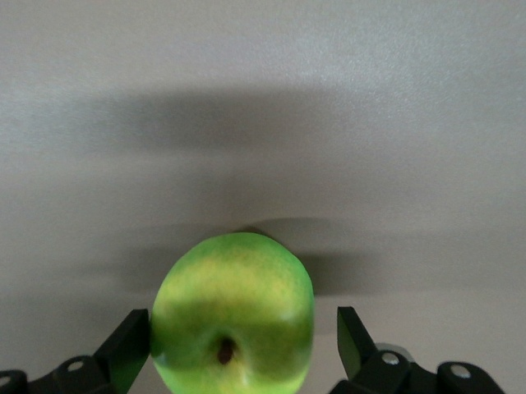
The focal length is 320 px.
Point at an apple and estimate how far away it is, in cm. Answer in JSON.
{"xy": [233, 322], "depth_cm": 12.8}
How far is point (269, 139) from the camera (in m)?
0.164
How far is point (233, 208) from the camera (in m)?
0.177
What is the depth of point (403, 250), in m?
0.177
